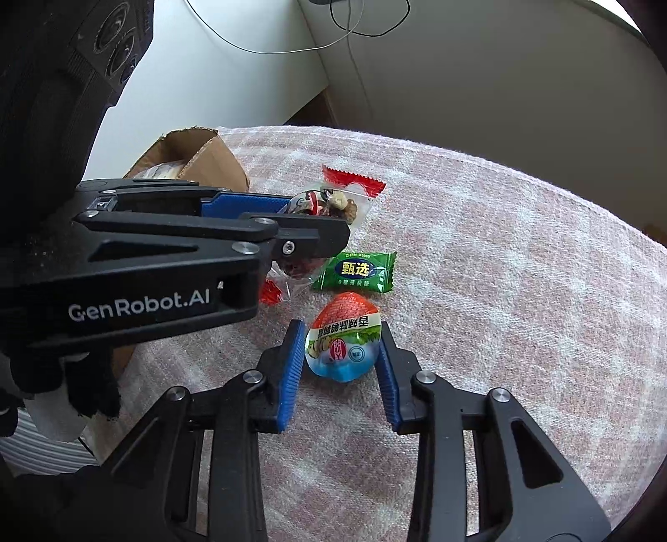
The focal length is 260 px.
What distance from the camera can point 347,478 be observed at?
9.4 centimetres

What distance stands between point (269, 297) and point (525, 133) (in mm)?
587

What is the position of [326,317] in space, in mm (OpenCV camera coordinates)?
(-5, 27, 128)

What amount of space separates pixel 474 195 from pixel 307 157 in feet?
0.47

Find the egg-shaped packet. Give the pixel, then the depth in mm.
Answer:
(343, 348), 110 mm

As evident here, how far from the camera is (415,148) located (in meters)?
0.19

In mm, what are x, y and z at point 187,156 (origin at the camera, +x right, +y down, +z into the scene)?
(-176, -128, 251)

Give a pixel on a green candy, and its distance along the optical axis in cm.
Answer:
(357, 271), 14.2 cm

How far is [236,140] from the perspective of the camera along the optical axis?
0.913 feet

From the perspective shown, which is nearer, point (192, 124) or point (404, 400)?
point (404, 400)

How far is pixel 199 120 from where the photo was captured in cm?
36.3

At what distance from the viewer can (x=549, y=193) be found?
13.3cm

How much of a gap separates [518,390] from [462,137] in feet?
1.89

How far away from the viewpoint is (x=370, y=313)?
4.53 inches

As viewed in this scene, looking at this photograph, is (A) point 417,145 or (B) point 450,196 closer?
(B) point 450,196

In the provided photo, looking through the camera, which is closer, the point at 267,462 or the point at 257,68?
the point at 267,462

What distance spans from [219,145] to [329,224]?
0.13 m

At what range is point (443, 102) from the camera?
445 mm

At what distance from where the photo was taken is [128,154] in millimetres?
280
